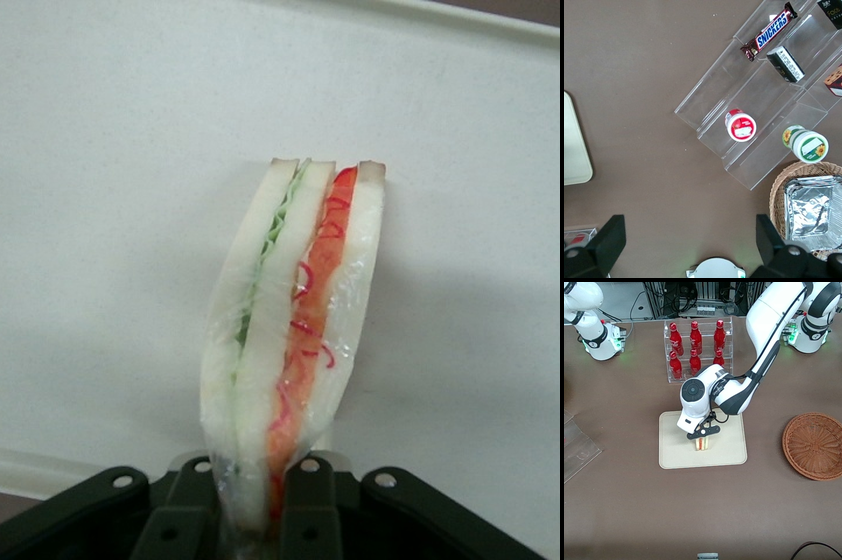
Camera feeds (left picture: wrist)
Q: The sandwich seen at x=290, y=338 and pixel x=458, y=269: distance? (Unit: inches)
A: Best guess: 4.5 inches.
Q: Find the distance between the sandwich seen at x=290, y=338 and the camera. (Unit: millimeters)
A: It's about 130 millimeters away.
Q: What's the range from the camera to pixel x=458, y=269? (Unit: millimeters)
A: 208 millimeters, roughly.
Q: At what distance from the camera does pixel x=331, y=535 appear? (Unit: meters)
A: The depth is 0.085 meters.
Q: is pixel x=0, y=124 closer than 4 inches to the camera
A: no
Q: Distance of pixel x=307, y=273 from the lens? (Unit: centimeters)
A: The depth is 14.1 centimeters.
